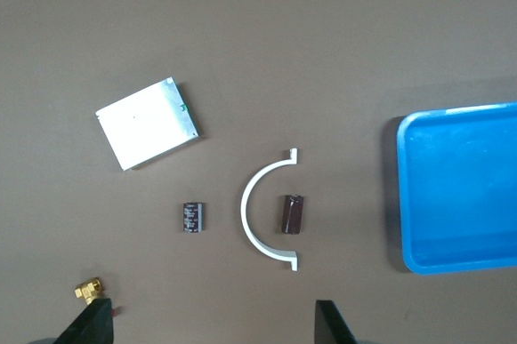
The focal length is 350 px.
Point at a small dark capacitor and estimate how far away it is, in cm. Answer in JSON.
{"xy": [294, 202], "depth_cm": 55.0}
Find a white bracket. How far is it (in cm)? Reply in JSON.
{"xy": [280, 255], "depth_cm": 56.5}
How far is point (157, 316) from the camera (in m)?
0.60
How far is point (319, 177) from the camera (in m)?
0.57
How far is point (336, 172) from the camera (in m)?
0.57
